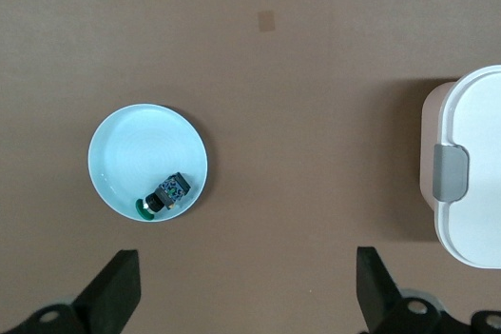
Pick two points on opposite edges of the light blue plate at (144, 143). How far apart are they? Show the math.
Actual size ≈ 18.5 cm
Edge pixels: (88, 162), (206, 162)
Size in the image = 206 - 88 = 118 px
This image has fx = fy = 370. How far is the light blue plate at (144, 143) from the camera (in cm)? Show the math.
Distance = focal length · actual size / size in the image = 370 · 18.5 / 118 = 58.0 cm
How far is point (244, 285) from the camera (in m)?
0.60
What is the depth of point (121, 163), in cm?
58.0
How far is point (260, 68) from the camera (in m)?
0.56
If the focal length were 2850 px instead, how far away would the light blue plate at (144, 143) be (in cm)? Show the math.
Distance = focal length · actual size / size in the image = 2850 · 18.5 / 118 = 446.8 cm
